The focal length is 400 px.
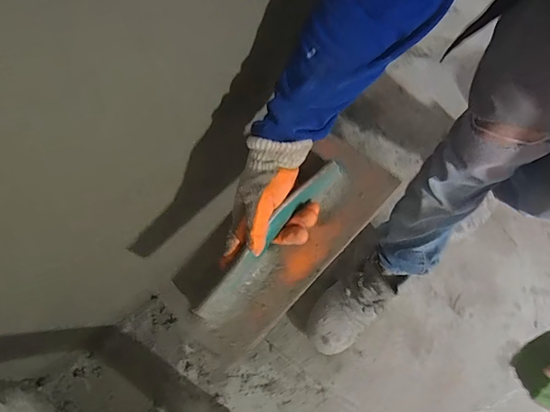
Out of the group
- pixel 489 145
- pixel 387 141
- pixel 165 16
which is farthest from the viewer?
pixel 387 141

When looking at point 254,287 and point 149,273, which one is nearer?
point 254,287

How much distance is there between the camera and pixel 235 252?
0.496 metres

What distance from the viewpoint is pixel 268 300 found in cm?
49.7

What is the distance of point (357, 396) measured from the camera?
0.769 meters

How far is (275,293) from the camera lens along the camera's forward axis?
500 mm

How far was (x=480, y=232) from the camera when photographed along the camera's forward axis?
2.988 feet

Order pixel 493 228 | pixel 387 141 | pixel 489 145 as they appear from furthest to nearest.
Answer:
pixel 387 141, pixel 493 228, pixel 489 145

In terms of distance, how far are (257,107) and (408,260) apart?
38.8 centimetres

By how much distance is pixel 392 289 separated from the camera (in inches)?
28.25

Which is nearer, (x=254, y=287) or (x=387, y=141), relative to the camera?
(x=254, y=287)

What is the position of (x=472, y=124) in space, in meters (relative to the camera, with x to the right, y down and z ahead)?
(0.248, -0.101, 0.502)

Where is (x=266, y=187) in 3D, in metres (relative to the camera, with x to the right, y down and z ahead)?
(-0.009, -0.020, 0.451)

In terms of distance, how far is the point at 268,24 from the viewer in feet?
1.608

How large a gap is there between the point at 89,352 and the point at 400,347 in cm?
64.3

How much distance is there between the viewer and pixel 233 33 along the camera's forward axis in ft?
1.597

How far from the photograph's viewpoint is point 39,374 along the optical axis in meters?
0.765

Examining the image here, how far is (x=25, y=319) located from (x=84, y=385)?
252 millimetres

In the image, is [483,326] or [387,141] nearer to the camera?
[483,326]

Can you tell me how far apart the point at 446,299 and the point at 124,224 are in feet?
2.239

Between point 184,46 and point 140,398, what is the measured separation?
64.7 centimetres

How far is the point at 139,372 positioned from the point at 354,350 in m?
0.444

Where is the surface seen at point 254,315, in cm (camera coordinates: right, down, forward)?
(-2.6, 14.0, 49.2)
